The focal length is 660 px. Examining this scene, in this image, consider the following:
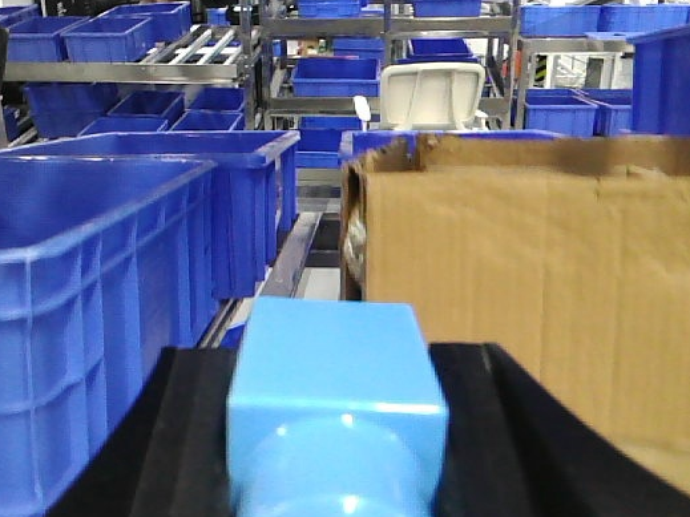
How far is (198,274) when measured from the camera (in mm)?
641

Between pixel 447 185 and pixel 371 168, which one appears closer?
pixel 447 185

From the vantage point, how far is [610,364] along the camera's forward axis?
40.2 centimetres

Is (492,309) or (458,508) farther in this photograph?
(492,309)

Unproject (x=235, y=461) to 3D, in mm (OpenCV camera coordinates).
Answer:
(-15, 27, 89)

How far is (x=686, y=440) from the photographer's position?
40.5 cm

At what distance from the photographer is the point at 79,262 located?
0.347 metres

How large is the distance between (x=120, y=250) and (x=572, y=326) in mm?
283

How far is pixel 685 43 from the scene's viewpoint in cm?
92.0

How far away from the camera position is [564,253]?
1.288ft

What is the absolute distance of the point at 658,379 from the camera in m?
0.399

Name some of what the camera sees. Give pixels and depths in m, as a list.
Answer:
- light blue block [333,384]: 0.094 m
- cardboard box [553,303]: 0.400 m

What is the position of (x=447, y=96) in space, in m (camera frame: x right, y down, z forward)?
(0.362, -0.572, 2.285)

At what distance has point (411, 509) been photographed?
8.3cm

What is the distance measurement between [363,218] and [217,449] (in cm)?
33.2

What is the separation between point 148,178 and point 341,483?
0.654 metres

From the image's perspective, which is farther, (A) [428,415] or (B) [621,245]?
(B) [621,245]

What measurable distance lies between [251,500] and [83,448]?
0.332m
